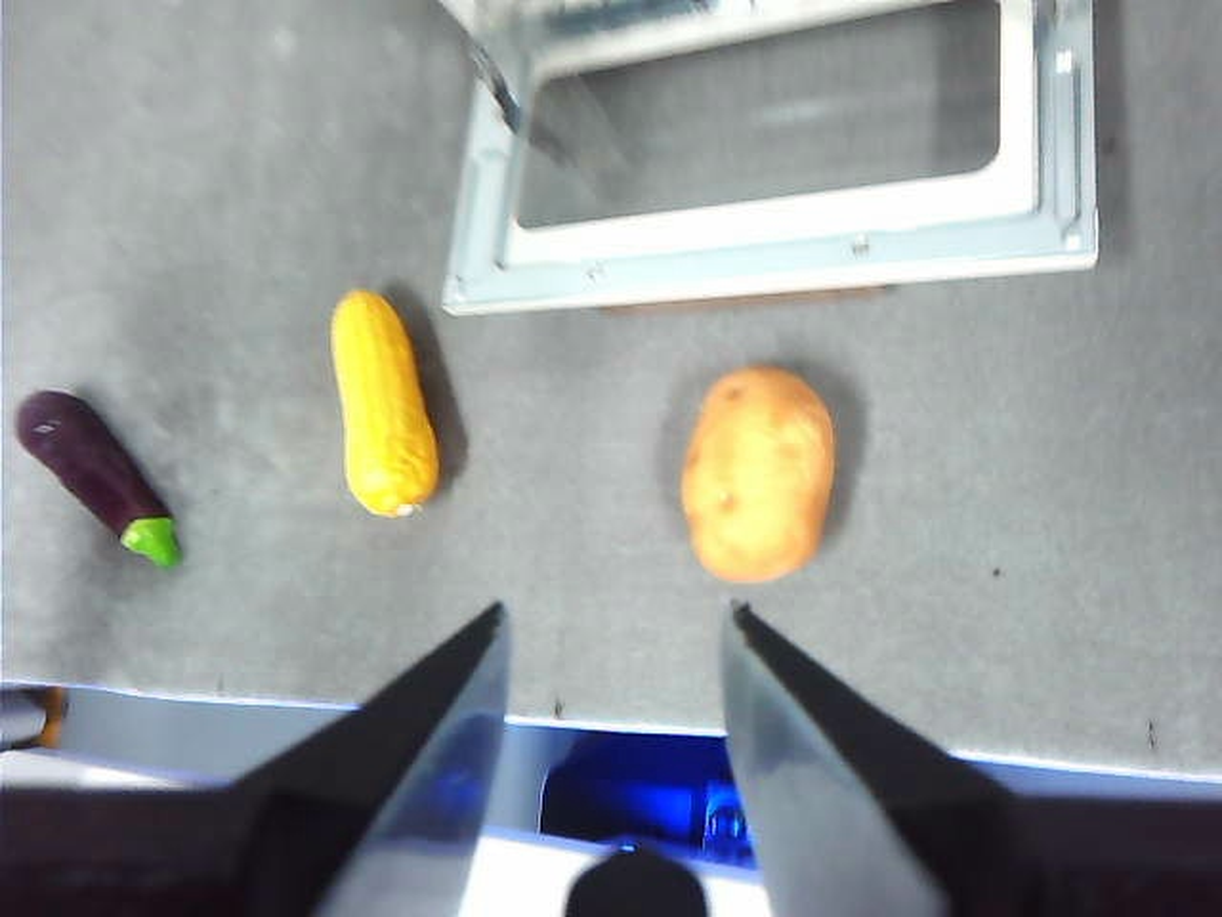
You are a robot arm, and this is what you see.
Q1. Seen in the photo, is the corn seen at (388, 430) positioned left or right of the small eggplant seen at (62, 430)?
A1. right

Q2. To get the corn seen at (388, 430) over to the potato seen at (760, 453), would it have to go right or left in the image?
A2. right

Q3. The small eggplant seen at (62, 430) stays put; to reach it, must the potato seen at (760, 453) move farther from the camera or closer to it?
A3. farther

